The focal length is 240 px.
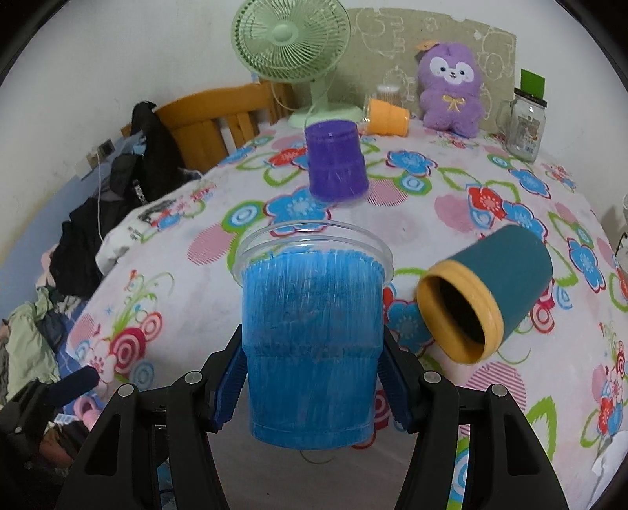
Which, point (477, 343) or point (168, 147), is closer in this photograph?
point (477, 343)

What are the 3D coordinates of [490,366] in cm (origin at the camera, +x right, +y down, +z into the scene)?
(12.4, 6.8, 12.3)

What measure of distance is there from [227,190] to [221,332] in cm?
22.0

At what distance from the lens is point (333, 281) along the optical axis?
0.263 ft

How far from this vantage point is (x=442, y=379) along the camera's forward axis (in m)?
0.069

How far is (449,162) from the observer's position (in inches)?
11.57

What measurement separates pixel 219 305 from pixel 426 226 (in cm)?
20.4

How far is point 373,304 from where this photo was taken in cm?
8.8

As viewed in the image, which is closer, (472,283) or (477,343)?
(472,283)

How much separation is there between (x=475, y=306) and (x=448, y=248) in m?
0.111

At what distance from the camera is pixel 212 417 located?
0.059 meters

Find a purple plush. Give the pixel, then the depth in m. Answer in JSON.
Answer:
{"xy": [451, 86], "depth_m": 0.304}

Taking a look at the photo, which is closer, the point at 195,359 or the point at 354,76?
the point at 195,359

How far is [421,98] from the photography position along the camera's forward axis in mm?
370

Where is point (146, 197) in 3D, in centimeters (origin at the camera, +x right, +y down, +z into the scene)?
(-62.2, -26.8, 72.4)

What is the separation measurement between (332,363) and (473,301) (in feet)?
0.261

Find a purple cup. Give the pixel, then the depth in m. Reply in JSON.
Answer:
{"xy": [336, 161], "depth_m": 0.216}

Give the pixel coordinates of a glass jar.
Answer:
[526,124]

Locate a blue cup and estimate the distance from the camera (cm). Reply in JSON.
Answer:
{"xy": [312, 337], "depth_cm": 7.6}

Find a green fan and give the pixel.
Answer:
(291,39)

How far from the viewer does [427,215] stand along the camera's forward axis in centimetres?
22.4

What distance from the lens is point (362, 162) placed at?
0.754 feet
